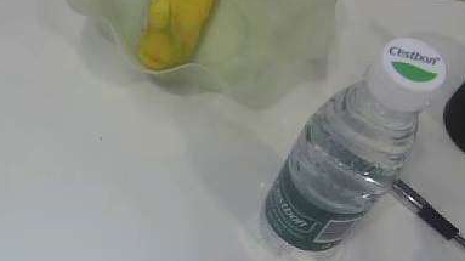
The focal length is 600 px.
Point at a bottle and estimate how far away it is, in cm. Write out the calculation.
Position in the image: (351, 149)
Edges: (311, 118), (392, 180)
Size in the image = sqrt((392 - 311)**2 + (180 - 118)**2) = 102 px
True size ~ 5.5 cm
Distance = focal length * true size / size in the image = 600 * 5.5 / 102 = 32.4 cm
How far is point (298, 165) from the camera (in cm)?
34.2
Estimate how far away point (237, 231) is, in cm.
42.0
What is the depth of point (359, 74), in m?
0.510
